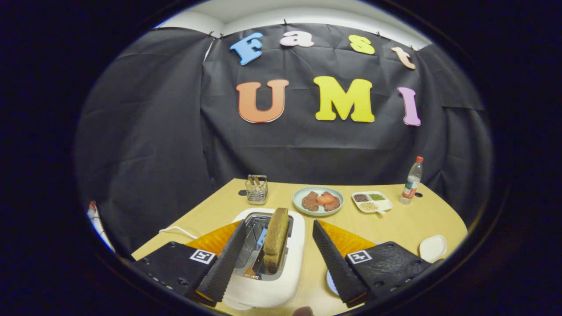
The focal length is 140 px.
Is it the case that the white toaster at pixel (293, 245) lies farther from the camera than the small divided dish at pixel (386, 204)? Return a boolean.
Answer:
False
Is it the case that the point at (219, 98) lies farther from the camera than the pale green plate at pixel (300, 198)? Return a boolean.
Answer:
True
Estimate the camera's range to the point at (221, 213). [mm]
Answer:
452 mm
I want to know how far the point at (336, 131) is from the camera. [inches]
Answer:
29.3 in
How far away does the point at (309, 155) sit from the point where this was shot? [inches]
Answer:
31.2 in
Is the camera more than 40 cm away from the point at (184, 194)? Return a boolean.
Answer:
True
